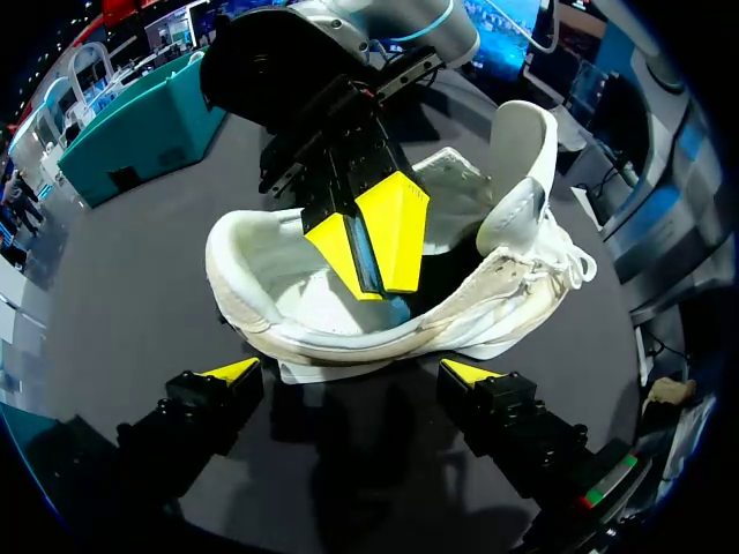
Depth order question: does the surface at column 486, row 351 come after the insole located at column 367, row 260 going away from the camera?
Yes

